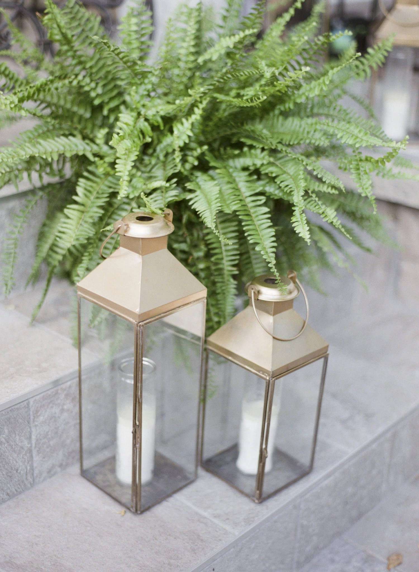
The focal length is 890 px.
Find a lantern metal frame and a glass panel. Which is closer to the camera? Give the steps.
Lantern metal frame: pixel (139, 321), depth: about 120.8 cm
Glass panel: pixel (106, 401), depth: about 138.9 cm
Compare the depths: 120.8 < 138.9
Answer: lantern metal frame
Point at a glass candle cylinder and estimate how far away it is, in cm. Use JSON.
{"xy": [129, 420], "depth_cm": 134.2}
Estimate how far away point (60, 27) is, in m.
1.318
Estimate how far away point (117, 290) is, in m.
1.224
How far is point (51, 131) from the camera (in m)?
1.378
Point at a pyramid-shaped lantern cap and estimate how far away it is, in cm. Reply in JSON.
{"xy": [141, 271], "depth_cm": 121.6}
